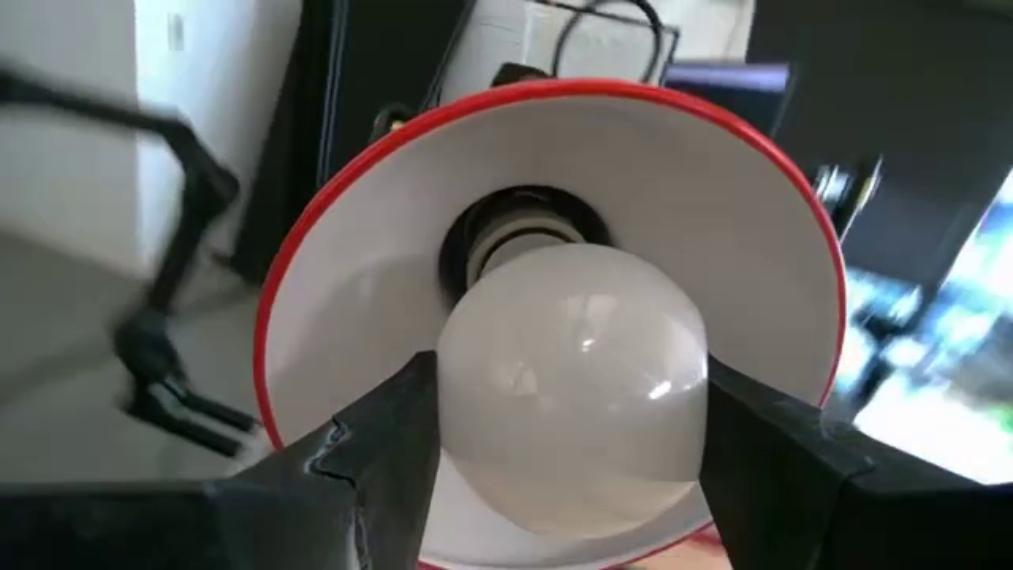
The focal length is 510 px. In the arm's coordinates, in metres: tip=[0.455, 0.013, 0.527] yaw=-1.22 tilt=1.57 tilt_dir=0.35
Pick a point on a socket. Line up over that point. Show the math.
Socket: pixel (513, 220)
Where the gripper would land: (566, 373)
Gap right in the image ≈ -0.016 m
Gap up in the image ≈ 0.034 m
Image right, in the arm's axes = (cos(yaw), sin(yaw)) = (cos(-1.22), sin(-1.22)) = (0.344, -0.939)
Image up, in the arm's axes = (-sin(yaw), cos(yaw)) = (0.939, 0.344)
Move = gap right * image right + gap up * image up = -0.016 * (0.344, -0.939) + 0.034 * (0.939, 0.344) = (0.026, 0.027) m
Target = tip + move = (0.455, 0.013) + (0.026, 0.027) = (0.481, 0.040) m
Length of the move = sqrt(0.026^2 + 0.027^2) = 0.037 m
Lined up already (within 0.02 m)? 0.037 >= 0.02, so no
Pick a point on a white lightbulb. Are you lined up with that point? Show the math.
White lightbulb: pixel (570, 398)
Where the gripper would land: (566, 373)
Gap right in the image ≈ -0.002 m
Gap up in the image ≈ -0.018 m
Image right, in the arm's axes = (cos(yaw), sin(yaw)) = (cos(-1.22), sin(-1.22)) = (0.344, -0.939)
Image up, in the arm's axes = (-sin(yaw), cos(yaw)) = (0.939, 0.344)
Move = gap right * image right + gap up * image up = -0.002 * (0.344, -0.939) + (-0.018) * (0.939, 0.344) = (-0.018, -0.004) m
Target = tip + move = (0.455, 0.013) + (-0.018, -0.004) = (0.437, 0.009) m
Length of the move = sqrt((-0.018)^2 + (-0.004)^2) = 0.018 m
Lined up (within 0.02 m)? 0.018 < 0.02, so yes
